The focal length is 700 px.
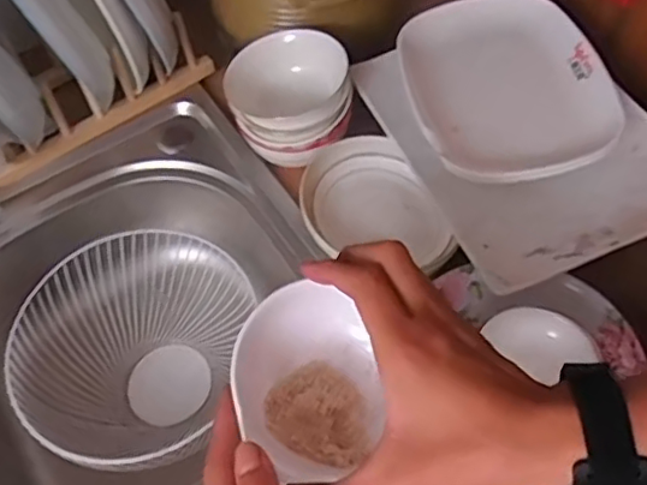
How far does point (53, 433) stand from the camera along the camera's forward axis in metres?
0.692

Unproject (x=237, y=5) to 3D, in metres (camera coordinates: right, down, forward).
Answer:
(-0.091, -0.250, 0.741)

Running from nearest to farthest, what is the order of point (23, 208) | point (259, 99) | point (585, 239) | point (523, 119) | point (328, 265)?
point (328, 265), point (585, 239), point (523, 119), point (259, 99), point (23, 208)

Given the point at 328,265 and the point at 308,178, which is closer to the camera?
the point at 328,265

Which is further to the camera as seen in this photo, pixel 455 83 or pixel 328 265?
pixel 455 83

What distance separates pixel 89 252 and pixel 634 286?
1.800 ft

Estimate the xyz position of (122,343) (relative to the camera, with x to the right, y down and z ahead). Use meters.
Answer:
(-0.223, 0.112, 0.771)

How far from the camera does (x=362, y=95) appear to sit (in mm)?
679

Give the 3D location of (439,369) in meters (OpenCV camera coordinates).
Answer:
(0.056, 0.062, 0.341)

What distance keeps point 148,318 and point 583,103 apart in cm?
50.2

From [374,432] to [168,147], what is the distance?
1.490 ft

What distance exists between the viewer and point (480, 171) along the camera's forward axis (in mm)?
549

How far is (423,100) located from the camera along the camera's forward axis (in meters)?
0.586

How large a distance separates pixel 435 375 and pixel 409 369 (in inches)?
0.52

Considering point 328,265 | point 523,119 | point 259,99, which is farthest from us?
point 259,99

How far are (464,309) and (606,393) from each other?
0.275 metres

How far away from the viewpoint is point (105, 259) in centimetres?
75.1

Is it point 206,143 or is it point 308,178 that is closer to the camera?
point 308,178

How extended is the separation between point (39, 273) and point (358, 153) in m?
0.374

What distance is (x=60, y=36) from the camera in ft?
2.045

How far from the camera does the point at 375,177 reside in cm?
64.1

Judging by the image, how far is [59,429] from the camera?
0.699m

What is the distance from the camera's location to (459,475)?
13.11 inches
